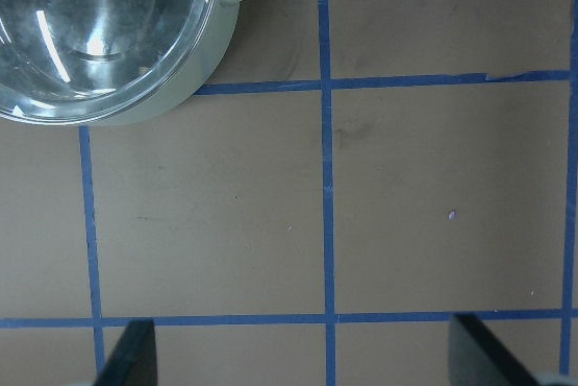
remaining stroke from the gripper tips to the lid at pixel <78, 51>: 0.219 m
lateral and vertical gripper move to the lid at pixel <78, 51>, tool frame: left by 0.153 m, then up by 0.112 m
